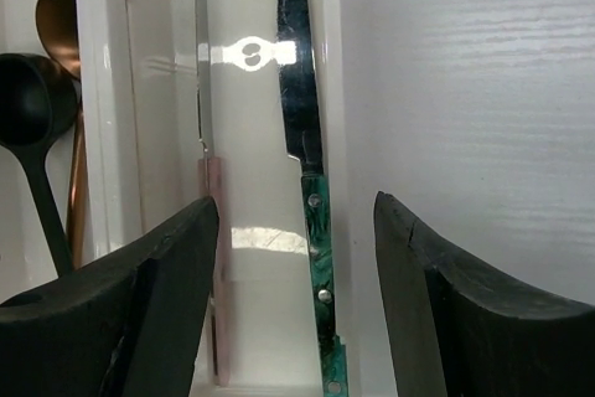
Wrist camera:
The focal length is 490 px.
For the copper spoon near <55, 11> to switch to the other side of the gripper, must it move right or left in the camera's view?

Right

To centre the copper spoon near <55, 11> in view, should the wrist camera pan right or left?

Left

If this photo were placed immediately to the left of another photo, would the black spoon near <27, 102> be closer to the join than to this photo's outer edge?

No

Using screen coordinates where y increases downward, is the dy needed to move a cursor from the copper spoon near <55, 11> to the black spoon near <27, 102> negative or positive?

Positive

